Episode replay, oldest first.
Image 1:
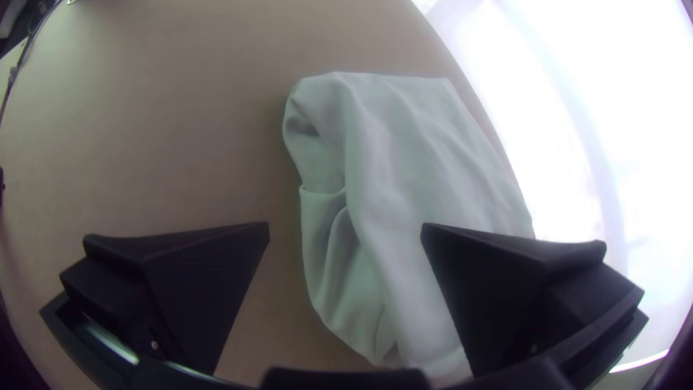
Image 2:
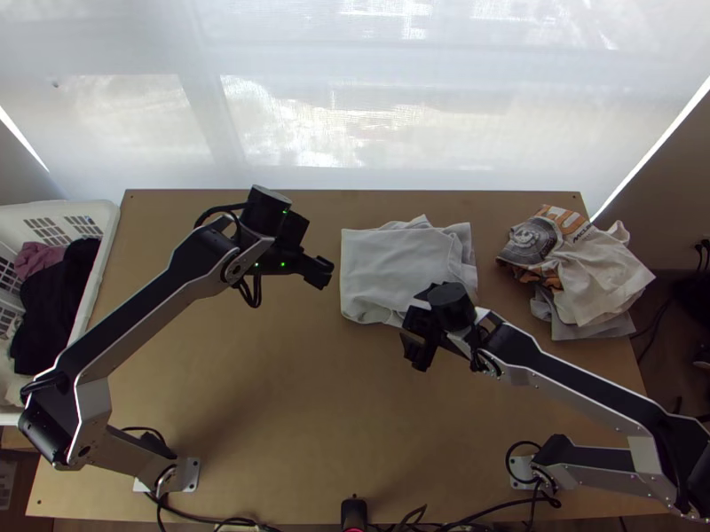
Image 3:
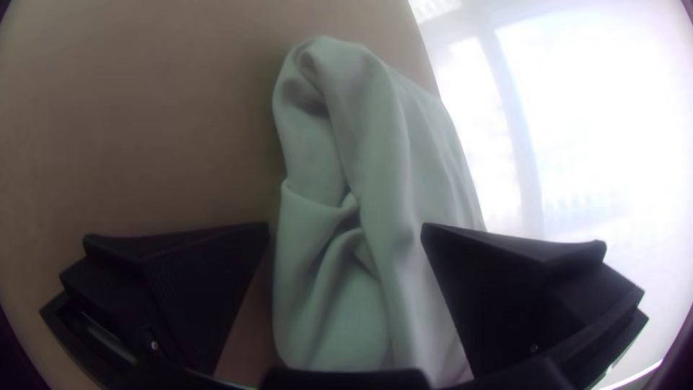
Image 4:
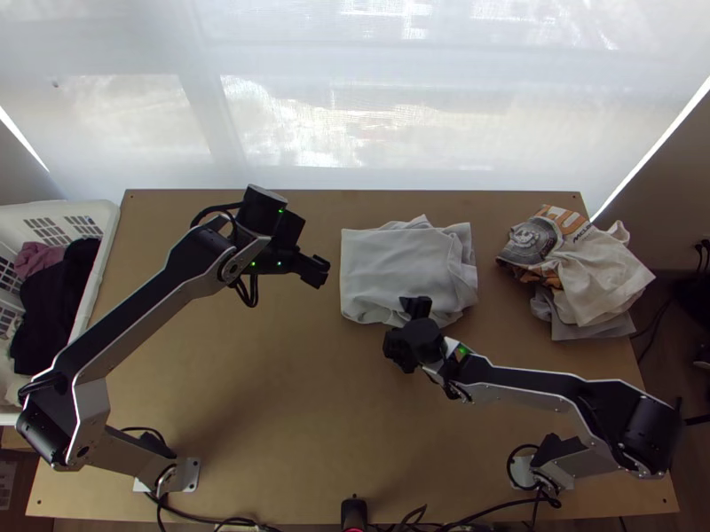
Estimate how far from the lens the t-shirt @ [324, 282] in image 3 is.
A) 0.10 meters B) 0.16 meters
A)
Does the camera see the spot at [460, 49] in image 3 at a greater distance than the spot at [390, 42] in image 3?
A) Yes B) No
A)
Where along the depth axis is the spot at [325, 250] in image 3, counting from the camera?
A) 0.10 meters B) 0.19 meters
A)
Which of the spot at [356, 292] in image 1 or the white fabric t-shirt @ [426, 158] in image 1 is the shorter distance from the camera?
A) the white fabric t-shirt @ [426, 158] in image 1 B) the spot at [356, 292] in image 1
B)
